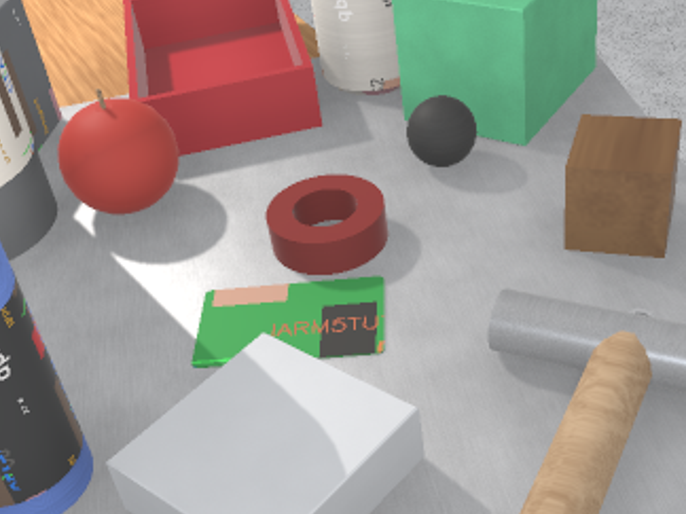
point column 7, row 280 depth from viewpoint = 14.2 inches
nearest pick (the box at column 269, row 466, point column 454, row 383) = the box at column 269, row 466
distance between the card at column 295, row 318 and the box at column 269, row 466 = 4.6 inches
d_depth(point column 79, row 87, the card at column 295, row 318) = 8.6 inches
